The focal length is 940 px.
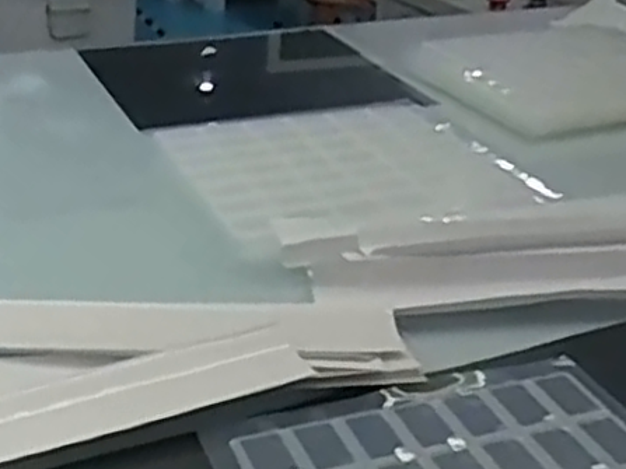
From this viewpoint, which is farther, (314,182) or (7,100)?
(7,100)

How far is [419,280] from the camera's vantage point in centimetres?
65.2

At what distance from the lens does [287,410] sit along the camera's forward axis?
524mm

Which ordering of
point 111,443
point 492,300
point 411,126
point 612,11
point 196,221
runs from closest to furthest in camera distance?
point 111,443, point 492,300, point 196,221, point 411,126, point 612,11

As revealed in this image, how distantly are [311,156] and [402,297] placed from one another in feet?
0.779

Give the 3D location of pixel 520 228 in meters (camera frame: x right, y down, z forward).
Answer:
(0.152, -0.003, 0.714)

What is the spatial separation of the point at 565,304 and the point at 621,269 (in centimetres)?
6.4

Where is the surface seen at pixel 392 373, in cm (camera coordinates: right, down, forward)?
(4.7, 8.3, 56.1)

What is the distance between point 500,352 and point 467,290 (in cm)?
5.0

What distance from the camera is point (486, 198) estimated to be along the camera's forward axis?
0.757 meters

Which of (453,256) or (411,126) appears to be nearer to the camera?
(453,256)

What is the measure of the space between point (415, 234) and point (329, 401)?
0.193 m

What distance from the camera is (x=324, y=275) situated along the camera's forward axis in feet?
2.180

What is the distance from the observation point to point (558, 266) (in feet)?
2.276

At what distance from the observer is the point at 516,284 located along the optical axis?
67.1 centimetres

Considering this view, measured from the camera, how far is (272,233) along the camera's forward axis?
0.694m

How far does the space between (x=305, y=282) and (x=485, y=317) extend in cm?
12.5

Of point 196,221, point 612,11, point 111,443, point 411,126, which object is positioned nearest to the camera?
point 111,443

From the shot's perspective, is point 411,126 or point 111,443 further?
point 411,126

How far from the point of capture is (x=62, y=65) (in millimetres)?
1092

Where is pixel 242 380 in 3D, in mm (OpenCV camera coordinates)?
(-40, 83, 527)

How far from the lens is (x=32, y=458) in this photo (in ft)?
1.551

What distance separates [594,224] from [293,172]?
0.240 meters
